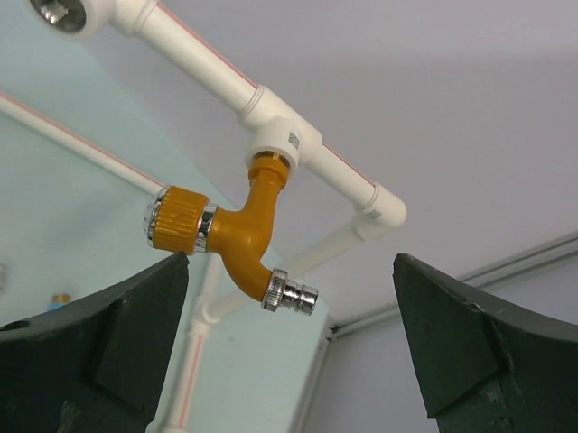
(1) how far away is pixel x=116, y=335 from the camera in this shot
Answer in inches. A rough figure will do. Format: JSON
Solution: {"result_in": 3}
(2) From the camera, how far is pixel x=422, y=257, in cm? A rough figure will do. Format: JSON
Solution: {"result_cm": 67}
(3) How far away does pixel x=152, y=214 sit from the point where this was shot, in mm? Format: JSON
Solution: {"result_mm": 194}
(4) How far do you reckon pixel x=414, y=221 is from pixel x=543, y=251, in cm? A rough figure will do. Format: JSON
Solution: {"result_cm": 21}
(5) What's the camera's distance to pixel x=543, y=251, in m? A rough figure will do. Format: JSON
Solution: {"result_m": 0.58}
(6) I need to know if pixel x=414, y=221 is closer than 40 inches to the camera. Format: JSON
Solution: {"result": true}
